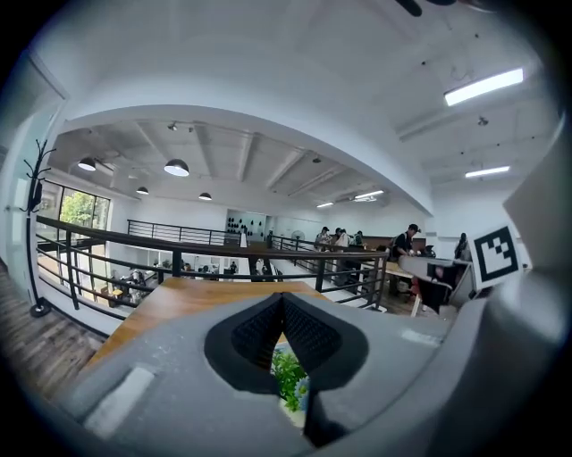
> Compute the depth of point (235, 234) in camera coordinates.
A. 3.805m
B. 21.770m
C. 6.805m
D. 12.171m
C
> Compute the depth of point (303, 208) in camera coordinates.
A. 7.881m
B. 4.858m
A
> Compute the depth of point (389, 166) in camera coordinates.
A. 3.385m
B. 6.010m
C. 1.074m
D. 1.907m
D
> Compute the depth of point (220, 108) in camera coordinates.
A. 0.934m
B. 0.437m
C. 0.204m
A
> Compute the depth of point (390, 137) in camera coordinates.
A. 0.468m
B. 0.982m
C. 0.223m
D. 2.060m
D
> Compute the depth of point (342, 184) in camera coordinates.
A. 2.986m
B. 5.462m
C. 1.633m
B
